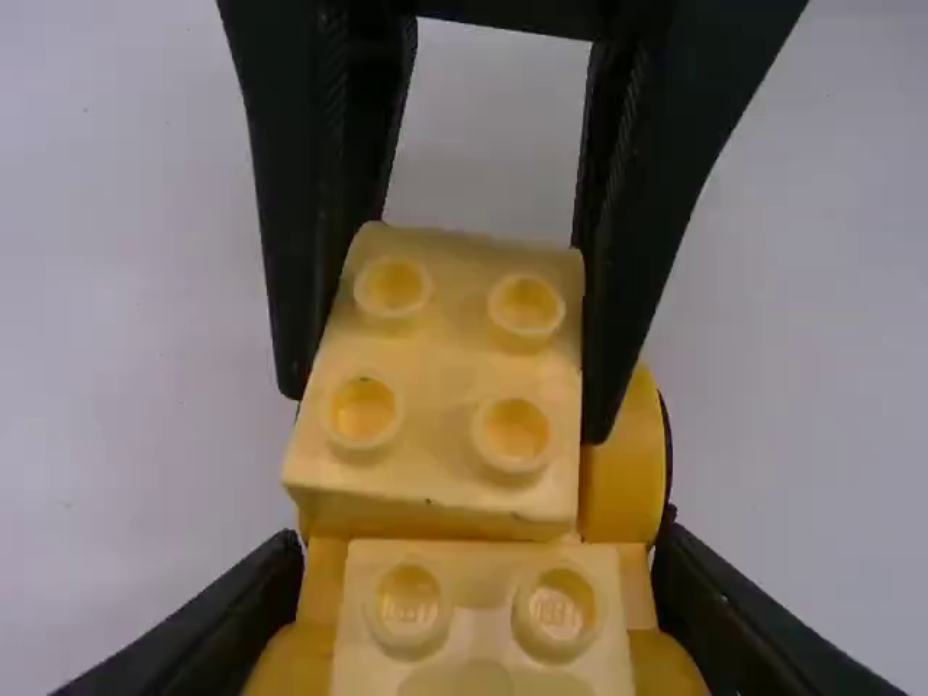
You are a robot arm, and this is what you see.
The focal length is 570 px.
the four-stud yellow brick measured width: 32 mm
the four-stud yellow brick z-depth: 67 mm
the studded block observed depth: 59 mm
